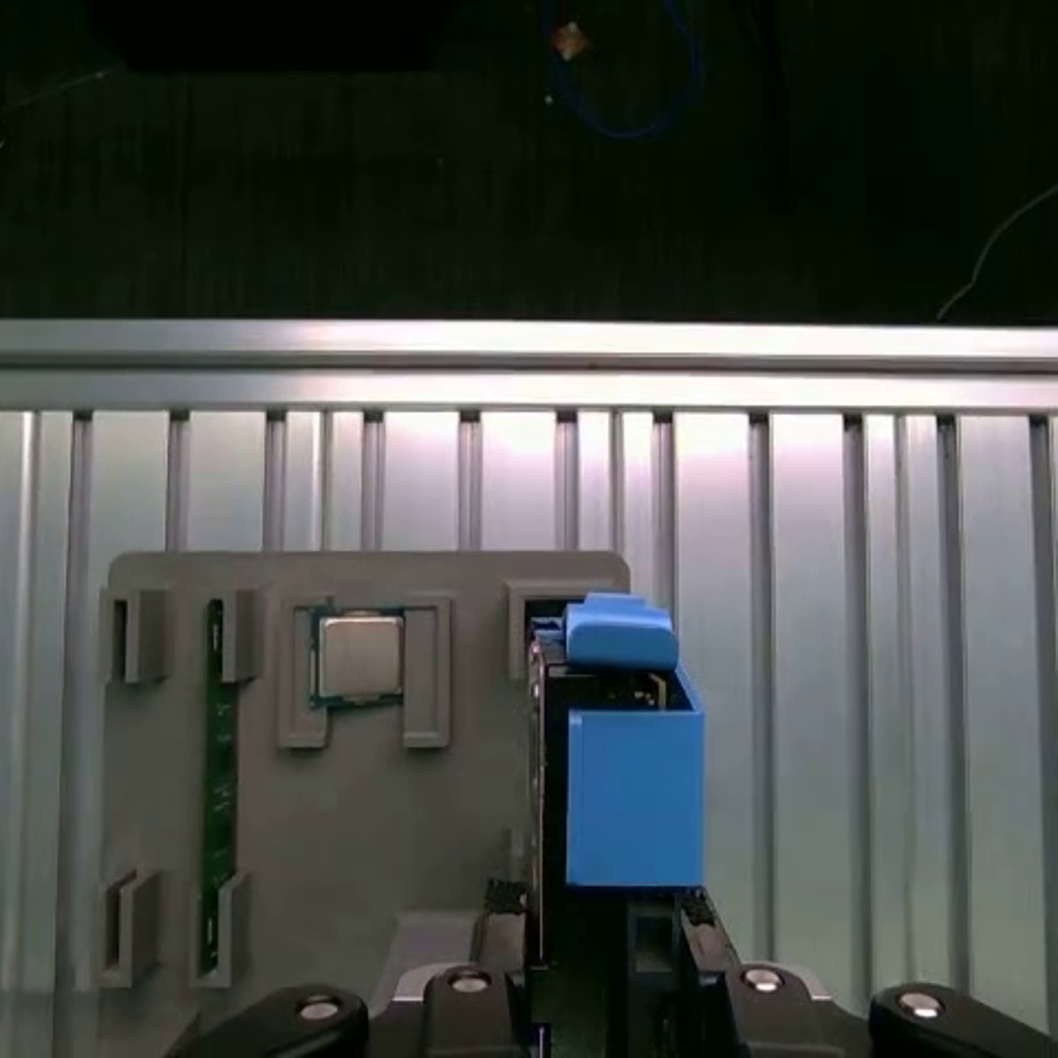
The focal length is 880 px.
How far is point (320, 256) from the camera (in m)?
1.16
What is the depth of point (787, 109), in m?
1.18
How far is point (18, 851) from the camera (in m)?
0.34
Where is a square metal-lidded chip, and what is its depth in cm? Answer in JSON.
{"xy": [360, 644], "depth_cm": 33.3}
